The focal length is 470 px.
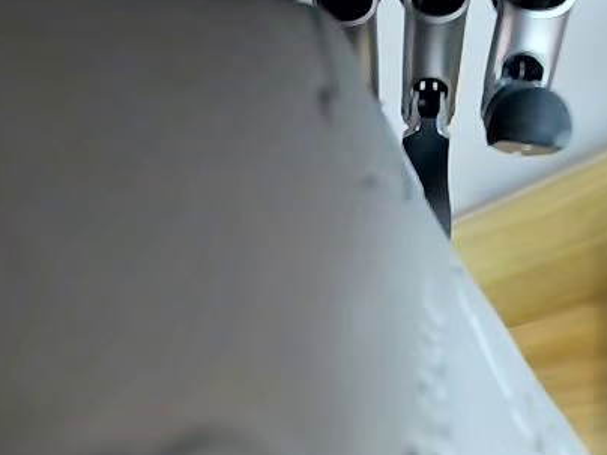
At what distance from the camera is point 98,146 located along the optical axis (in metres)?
0.039

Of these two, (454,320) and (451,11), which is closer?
(454,320)

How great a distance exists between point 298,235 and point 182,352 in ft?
0.050

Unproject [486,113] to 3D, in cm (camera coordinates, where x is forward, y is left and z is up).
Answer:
(11.3, -4.5, 2.8)

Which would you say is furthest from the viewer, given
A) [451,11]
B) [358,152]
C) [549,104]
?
[451,11]

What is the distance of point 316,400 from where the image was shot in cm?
4.2

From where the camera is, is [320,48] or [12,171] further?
[320,48]

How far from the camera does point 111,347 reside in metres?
0.037

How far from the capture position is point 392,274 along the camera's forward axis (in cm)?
5.2

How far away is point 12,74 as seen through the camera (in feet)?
0.123

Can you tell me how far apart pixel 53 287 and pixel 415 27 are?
0.131 metres

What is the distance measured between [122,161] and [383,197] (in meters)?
0.032

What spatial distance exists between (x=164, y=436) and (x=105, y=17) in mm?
44

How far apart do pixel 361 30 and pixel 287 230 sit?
0.106m

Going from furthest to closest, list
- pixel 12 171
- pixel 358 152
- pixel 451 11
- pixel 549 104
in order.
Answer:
1. pixel 451 11
2. pixel 549 104
3. pixel 358 152
4. pixel 12 171

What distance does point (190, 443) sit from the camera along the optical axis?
0.121ft

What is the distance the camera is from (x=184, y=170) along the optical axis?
1.66 inches

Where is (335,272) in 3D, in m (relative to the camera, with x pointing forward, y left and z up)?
(0.048, -0.003, -0.005)

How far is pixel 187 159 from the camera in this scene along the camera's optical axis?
4.3 cm

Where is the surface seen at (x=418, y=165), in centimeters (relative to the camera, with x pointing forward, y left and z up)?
(12.0, -3.0, 1.6)

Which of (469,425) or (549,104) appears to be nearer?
(469,425)

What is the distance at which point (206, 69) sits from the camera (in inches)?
2.14
